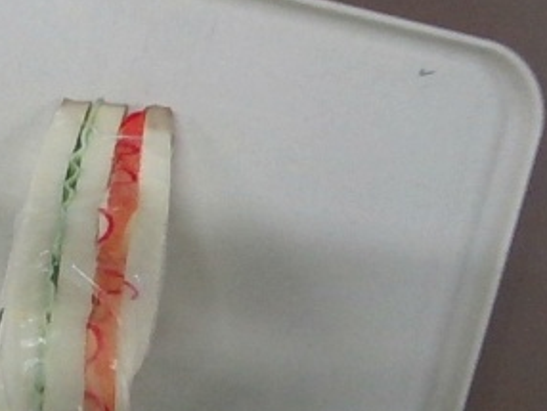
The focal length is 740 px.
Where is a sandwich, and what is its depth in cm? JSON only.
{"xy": [81, 308], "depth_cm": 23.2}
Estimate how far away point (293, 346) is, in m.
0.319
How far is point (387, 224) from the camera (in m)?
0.314
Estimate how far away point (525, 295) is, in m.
0.327
